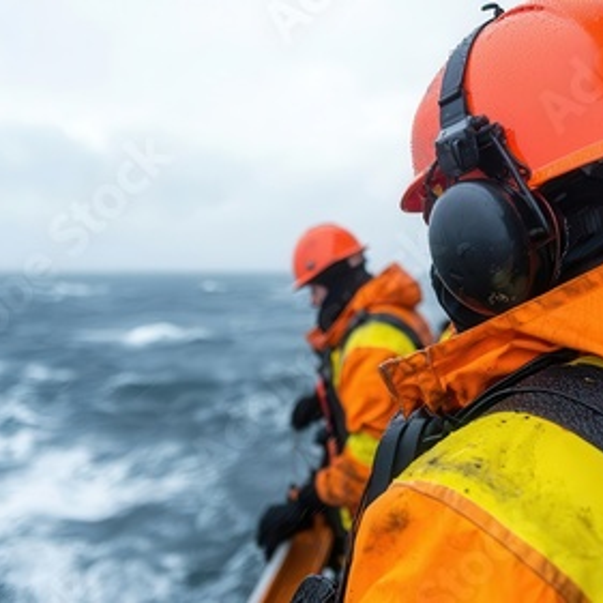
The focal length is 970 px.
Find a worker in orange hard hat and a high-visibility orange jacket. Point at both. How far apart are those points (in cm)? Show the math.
Worker in orange hard hat: at (344, 374), depth: about 331.7 cm
High-visibility orange jacket: at (365, 378), depth: about 324.7 cm
Difference in the image plane: about 7.3 cm
Depth difference = 331.7 - 324.7 = 7.0 cm
Total distance = sqrt(difference in the image plane^2 + depth difference^2) = sqrt(7.3^2 + 7.0^2) = 10.1 cm
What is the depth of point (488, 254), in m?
1.610
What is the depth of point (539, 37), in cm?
171.6
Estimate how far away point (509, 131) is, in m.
1.696
